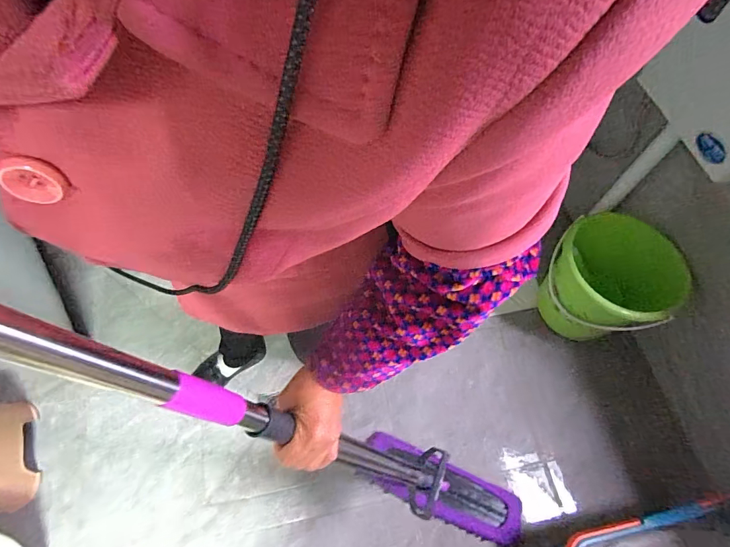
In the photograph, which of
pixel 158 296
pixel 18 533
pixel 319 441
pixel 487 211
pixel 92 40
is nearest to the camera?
pixel 92 40

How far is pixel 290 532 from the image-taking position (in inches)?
40.08

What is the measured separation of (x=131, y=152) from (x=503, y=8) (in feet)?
0.546

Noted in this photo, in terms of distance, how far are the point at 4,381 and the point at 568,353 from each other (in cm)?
164.2

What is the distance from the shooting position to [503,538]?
1043 mm

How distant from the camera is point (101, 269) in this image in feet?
4.067

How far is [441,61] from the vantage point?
11.6 cm

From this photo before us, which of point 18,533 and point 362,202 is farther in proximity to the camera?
point 18,533

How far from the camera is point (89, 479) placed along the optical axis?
3.522 feet

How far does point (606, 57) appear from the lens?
0.366 feet

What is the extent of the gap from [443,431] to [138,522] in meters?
0.813

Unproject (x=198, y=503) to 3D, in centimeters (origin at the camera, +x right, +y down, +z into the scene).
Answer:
(-42.5, 59.0, 105.0)

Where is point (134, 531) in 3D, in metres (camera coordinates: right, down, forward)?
(-0.567, 0.636, 1.011)

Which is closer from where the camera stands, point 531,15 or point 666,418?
point 531,15

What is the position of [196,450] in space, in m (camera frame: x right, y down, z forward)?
(-0.455, 0.479, 1.105)

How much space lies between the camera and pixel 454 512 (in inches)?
41.93

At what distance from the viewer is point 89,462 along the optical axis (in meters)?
1.090

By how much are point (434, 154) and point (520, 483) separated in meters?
1.251

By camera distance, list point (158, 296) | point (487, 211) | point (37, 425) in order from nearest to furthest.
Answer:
point (487, 211) < point (37, 425) < point (158, 296)

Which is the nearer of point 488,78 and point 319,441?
point 488,78

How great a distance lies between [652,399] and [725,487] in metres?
0.254

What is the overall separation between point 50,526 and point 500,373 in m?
1.254

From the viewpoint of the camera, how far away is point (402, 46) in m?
0.120
